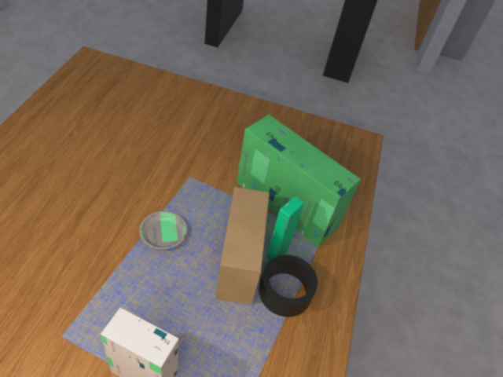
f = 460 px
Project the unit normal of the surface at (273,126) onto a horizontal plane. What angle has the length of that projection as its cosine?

90 degrees

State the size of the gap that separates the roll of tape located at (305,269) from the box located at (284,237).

11 mm

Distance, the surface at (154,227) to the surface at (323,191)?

331 mm

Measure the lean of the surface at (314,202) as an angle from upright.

0 degrees

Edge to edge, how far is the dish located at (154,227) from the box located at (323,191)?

160 mm

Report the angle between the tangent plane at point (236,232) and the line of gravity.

90 degrees

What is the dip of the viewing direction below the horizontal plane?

49 degrees

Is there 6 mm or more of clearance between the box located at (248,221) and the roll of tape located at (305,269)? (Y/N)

Y

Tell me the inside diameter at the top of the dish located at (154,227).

82 mm

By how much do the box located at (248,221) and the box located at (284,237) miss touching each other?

17 mm

